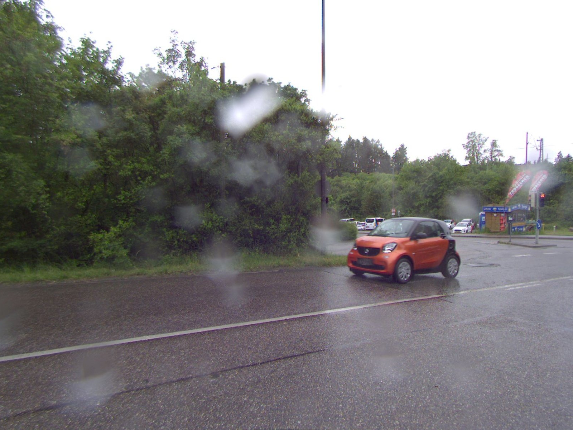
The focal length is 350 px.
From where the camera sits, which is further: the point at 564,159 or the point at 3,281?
the point at 564,159

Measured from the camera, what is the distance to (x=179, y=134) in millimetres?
9099

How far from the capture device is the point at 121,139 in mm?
9255

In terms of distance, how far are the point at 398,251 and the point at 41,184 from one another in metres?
9.07

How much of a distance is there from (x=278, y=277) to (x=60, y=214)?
6305 millimetres

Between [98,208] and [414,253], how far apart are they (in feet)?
27.7

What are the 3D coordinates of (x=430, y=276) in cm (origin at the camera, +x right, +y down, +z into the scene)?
(363, 149, 883)

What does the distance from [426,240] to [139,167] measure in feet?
25.1

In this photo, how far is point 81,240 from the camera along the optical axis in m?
10.8

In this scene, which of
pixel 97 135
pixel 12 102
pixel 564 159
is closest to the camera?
pixel 12 102

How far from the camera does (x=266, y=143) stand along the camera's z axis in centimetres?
1031

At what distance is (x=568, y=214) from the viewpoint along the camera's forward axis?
164ft

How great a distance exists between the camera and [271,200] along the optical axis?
11.8 metres

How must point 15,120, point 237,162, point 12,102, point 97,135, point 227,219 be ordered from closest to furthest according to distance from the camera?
point 12,102, point 15,120, point 97,135, point 227,219, point 237,162

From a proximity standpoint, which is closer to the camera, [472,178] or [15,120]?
[15,120]

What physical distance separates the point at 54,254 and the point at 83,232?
869mm

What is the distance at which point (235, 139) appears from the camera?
1393 cm

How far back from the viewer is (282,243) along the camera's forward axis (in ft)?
37.2

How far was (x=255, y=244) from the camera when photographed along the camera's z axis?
37.5ft

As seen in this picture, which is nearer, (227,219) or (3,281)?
(3,281)

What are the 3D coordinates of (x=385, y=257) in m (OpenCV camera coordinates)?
(2.57, 1.07, 9.10)

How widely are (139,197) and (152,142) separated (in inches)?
85.0

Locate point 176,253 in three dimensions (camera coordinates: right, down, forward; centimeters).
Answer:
(-314, 105, 1011)
